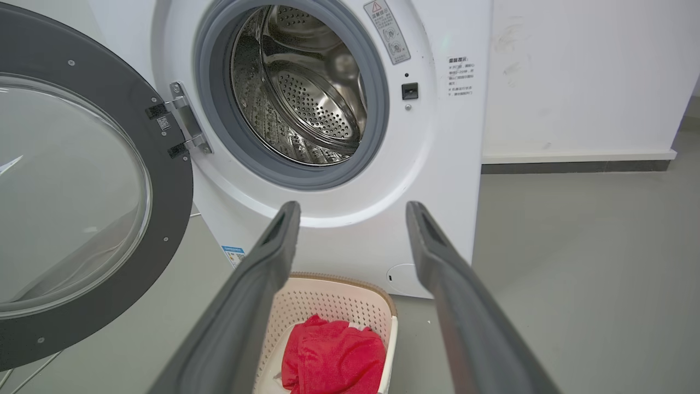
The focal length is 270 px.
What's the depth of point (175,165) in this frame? 19.4 inches
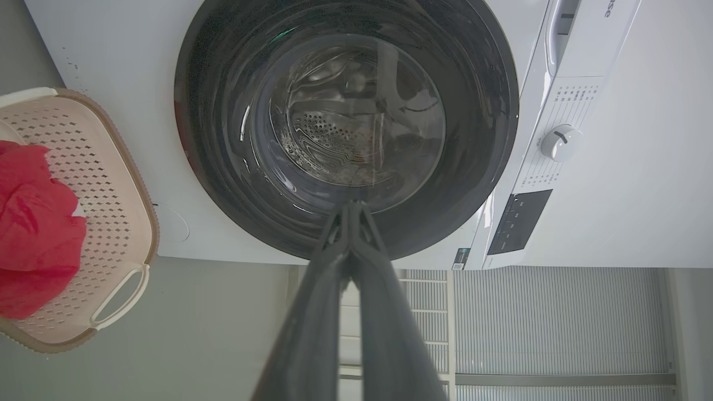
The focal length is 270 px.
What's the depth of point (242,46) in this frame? 13.7 inches
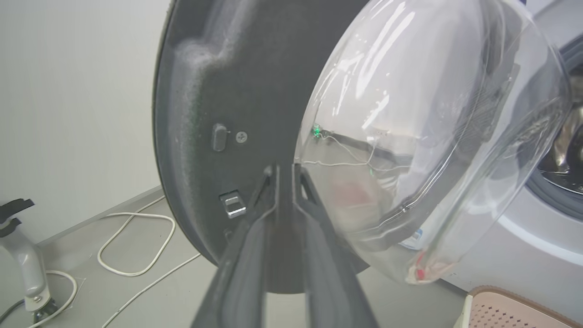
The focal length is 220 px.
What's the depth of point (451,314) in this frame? 20.5 inches
